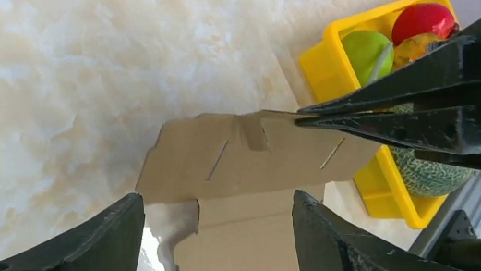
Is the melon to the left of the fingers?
No.
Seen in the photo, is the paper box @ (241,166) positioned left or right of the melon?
Left.
